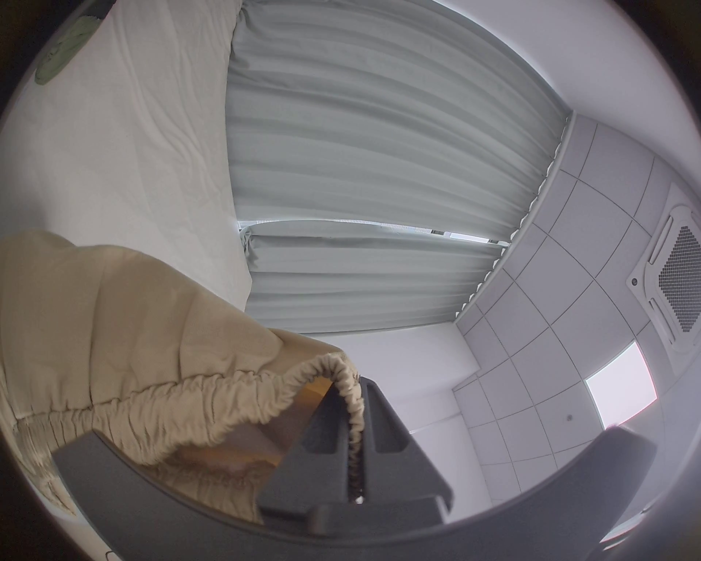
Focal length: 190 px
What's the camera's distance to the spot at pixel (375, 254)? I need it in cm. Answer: 145 centimeters
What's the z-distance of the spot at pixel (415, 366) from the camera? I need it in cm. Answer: 207 centimeters
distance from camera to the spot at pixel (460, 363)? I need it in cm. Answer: 215 centimeters
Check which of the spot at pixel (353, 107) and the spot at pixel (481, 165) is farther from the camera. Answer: the spot at pixel (481, 165)
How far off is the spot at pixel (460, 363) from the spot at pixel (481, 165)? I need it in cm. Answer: 226 centimeters
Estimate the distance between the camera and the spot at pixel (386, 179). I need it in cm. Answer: 110 centimeters
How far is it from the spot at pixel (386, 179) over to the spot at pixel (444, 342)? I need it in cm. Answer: 218 centimeters
